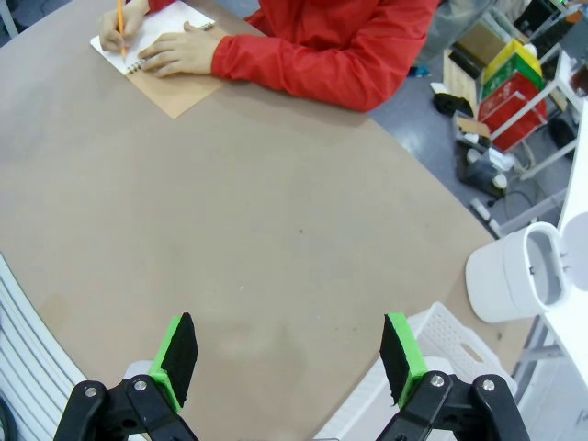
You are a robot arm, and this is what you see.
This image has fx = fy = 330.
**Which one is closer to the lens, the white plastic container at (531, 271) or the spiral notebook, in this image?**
The white plastic container.

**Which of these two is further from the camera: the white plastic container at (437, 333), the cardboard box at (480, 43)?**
The cardboard box.

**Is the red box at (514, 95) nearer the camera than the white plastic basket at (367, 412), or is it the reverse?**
The white plastic basket.

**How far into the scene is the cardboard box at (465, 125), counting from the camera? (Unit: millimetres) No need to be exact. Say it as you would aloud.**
One thousand eight hundred fourteen millimetres.

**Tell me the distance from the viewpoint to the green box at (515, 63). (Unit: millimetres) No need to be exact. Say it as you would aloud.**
One thousand six hundred thirty-four millimetres.

